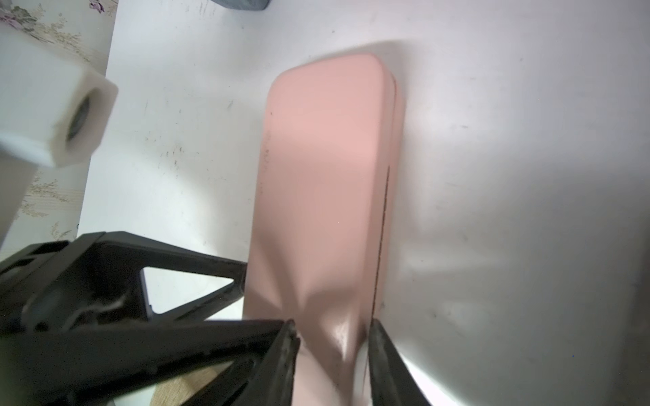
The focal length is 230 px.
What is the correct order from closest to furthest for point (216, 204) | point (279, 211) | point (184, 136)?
point (279, 211) → point (216, 204) → point (184, 136)

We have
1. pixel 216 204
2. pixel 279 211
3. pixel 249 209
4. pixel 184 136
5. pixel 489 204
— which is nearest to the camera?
pixel 489 204

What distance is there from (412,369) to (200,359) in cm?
8.9

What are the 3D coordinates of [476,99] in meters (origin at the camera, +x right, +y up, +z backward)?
(0.063, 0.040, -0.094)

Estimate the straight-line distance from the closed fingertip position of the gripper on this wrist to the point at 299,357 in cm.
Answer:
1.9

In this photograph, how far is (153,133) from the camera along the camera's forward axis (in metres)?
0.259

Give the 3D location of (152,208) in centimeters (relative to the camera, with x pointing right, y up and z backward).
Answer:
(-19.0, -0.6, -25.0)

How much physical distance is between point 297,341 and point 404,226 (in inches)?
2.66

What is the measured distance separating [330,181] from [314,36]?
98mm

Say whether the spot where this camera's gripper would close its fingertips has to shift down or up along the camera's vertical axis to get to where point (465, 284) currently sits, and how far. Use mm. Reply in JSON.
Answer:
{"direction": "up", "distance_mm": 19}

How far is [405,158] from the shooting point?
0.355ft

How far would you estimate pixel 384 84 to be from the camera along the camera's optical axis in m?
0.089

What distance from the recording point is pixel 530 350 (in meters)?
0.083

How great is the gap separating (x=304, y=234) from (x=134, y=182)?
288 millimetres

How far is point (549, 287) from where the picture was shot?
0.081 metres

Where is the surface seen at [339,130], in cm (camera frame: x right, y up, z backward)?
(0.6, 2.9, -9.8)

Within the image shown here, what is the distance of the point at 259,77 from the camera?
166 millimetres

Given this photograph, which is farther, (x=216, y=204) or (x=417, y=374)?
(x=216, y=204)

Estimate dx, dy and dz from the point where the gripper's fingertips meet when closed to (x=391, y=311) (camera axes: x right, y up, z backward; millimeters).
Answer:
(31, 1, -14)

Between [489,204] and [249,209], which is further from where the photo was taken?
[249,209]

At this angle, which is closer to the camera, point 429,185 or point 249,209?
point 429,185

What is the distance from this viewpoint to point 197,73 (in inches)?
8.43

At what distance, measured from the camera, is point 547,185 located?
8.3 centimetres

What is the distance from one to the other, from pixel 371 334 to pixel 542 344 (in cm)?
6.0

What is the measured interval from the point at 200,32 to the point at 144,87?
126 mm

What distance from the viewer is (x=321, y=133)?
0.102 meters

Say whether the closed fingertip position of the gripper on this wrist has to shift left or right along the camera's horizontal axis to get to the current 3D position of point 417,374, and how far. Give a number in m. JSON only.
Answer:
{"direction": "right", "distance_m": 0.041}
